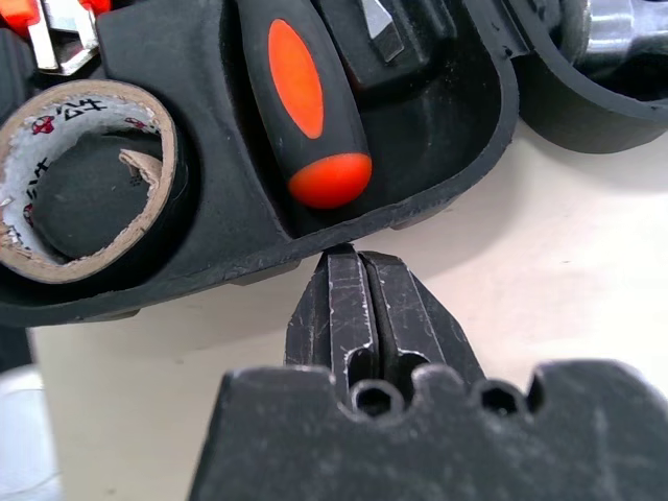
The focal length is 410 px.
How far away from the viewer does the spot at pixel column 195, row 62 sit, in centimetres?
12.5 cm

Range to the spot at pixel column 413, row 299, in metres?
0.074 m

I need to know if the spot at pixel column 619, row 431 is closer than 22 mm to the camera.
No

